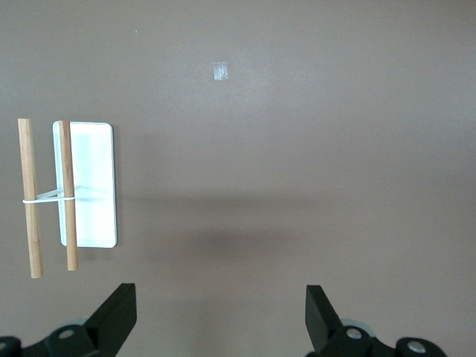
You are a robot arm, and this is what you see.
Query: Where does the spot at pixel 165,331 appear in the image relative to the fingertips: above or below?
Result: In the image, the spot at pixel 165,331 is below the fingertips.
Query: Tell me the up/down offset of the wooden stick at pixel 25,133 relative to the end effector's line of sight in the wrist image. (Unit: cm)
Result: Go 10.9 centimetres up.
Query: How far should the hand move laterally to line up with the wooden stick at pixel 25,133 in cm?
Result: Roughly 29.4 centimetres to the left for the wooden stick at pixel 25,133.
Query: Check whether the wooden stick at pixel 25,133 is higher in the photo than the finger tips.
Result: Yes.
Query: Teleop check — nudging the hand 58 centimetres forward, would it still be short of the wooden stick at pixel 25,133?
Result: no
